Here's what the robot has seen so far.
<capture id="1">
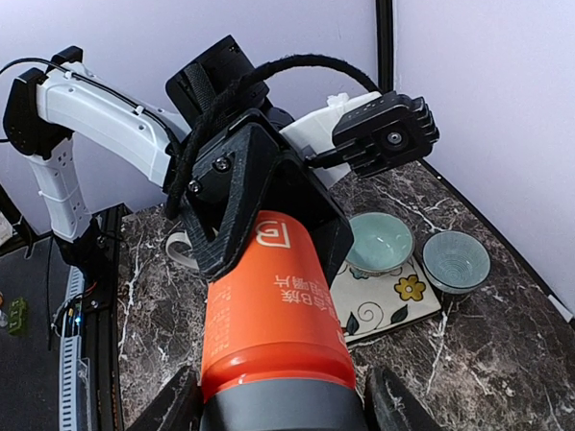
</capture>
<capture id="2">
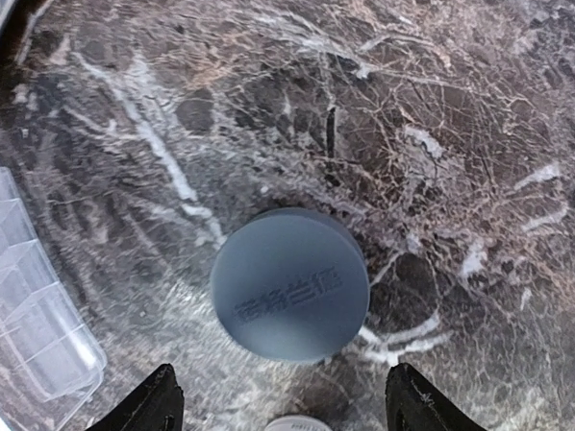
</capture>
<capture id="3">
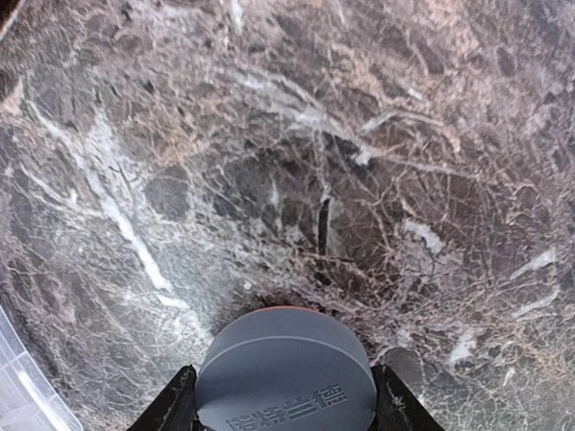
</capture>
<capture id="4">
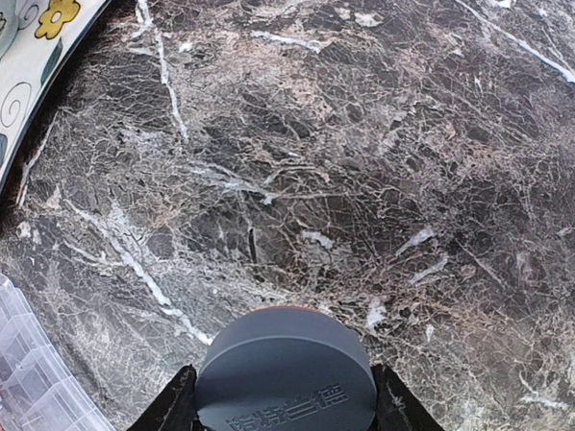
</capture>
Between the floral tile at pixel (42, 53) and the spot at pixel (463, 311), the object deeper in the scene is the floral tile at pixel (42, 53).
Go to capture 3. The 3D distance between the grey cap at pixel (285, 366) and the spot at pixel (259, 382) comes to 0.9 centimetres.
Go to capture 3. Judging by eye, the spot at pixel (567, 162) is 9.0 centimetres from the camera.
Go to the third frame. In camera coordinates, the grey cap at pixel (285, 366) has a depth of 7.6 centimetres.
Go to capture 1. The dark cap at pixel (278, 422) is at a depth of 6.9 centimetres.
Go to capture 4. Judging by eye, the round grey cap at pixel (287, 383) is 7.7 centimetres from the camera.
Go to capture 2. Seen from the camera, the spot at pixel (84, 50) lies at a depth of 11.6 centimetres.
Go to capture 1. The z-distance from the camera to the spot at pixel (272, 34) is 63.2 centimetres.
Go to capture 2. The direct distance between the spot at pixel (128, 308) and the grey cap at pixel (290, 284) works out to 8.2 centimetres.
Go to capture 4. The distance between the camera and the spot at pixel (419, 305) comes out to 15.1 centimetres.
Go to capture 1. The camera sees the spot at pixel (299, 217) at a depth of 20.1 centimetres.
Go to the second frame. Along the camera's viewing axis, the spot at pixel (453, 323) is 11.0 centimetres out.
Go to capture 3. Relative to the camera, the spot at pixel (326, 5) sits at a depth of 8.8 centimetres.
